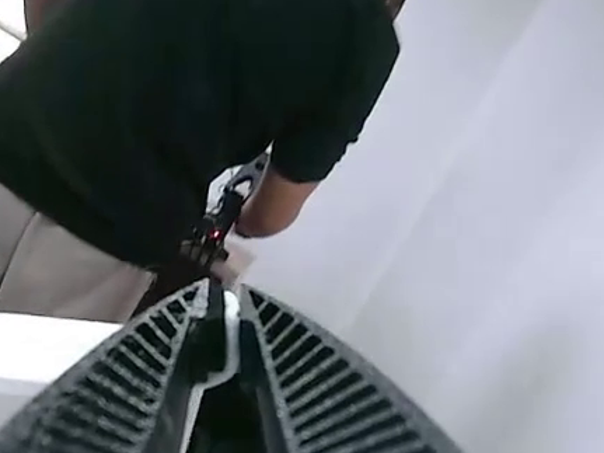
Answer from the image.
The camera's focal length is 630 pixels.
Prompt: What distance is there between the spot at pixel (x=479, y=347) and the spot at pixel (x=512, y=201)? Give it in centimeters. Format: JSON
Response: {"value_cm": 37}

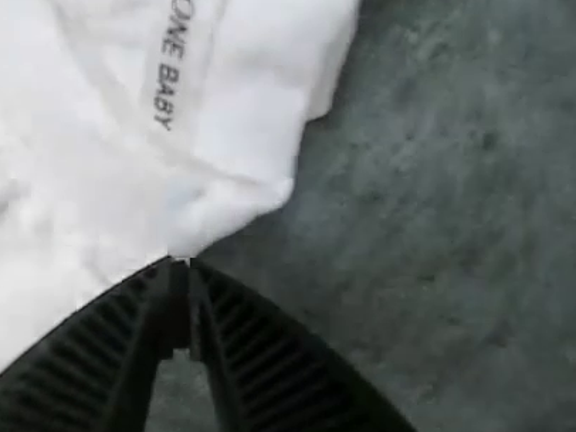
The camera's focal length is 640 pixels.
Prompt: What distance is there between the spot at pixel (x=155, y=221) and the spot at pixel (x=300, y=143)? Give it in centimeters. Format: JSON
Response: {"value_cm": 3}

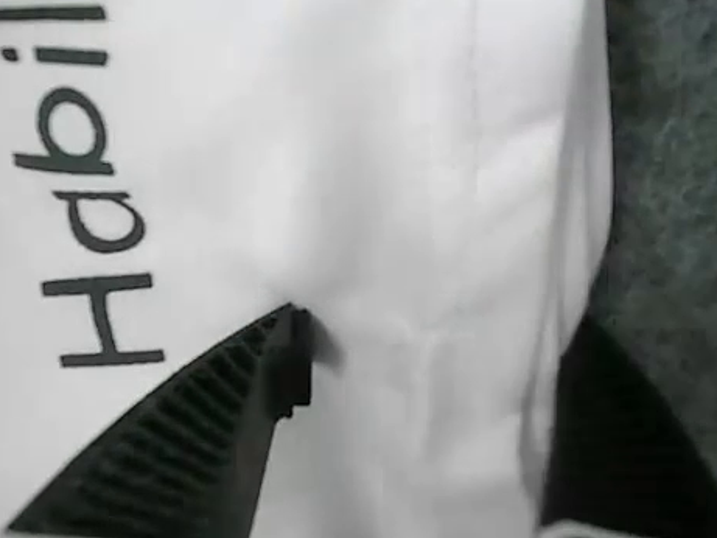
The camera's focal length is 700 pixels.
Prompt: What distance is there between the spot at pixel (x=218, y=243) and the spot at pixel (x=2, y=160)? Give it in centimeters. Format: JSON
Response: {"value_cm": 4}

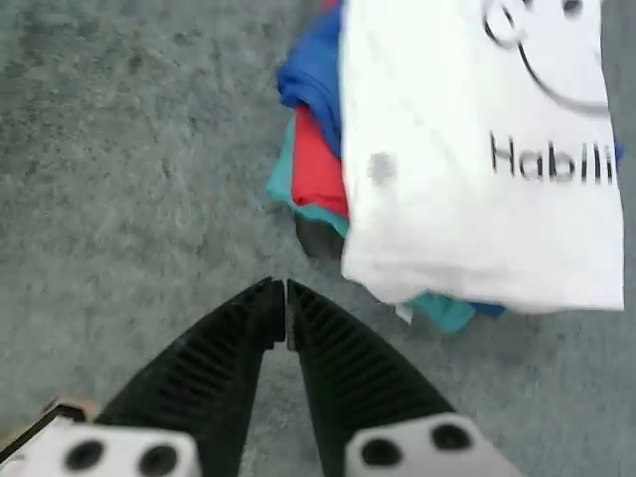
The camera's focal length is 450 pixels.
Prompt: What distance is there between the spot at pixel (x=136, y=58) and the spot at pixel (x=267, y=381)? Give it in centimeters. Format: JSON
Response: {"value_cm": 21}

